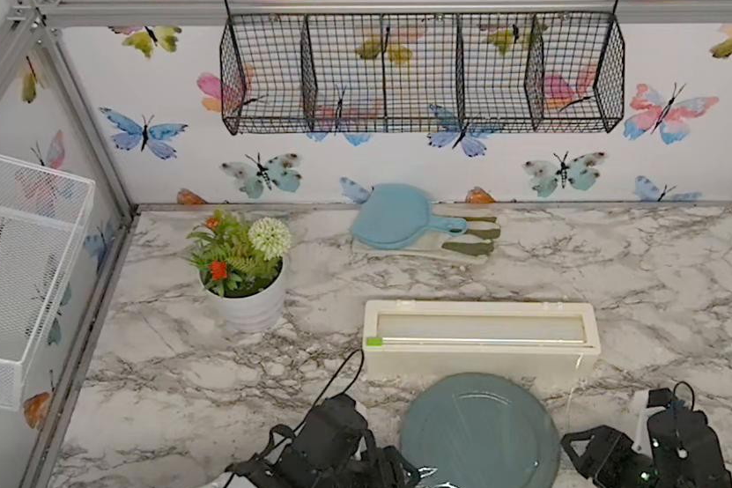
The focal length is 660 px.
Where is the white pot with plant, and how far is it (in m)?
(240, 267), 0.949 m
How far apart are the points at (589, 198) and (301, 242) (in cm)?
55.1
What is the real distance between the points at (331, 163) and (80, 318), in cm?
50.7
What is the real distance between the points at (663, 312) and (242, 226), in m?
0.686
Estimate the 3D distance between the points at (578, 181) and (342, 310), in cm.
50.7
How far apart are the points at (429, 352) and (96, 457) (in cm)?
49.2
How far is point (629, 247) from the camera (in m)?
1.175
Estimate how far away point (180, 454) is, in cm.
93.3
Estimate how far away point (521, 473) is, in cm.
90.4
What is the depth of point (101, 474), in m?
0.913
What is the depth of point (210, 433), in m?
0.954
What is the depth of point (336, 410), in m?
0.722
